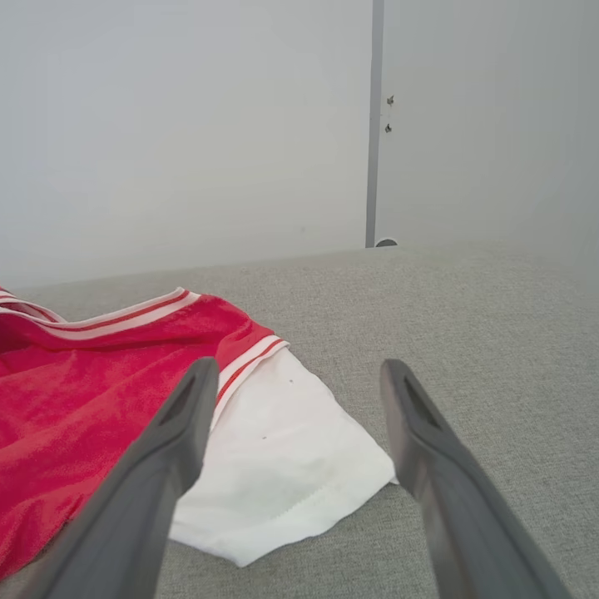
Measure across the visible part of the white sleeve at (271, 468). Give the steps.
Real size ≈ 10.1 cm
Endpoints: (187, 544), (341, 407)
Size in pixels = √((341 − 187)² + (544 − 407)²) = 206 px
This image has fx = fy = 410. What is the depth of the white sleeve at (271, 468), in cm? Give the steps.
Depth = focal length × real size / size in pixels = 410 × 10.1 / 206 = 20.1 cm
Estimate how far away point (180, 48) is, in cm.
48.5
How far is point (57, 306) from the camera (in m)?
0.37
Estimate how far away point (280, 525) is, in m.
0.19
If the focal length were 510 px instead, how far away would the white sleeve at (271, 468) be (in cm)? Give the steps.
Depth = focal length × real size / size in pixels = 510 × 10.1 / 206 = 25.0 cm
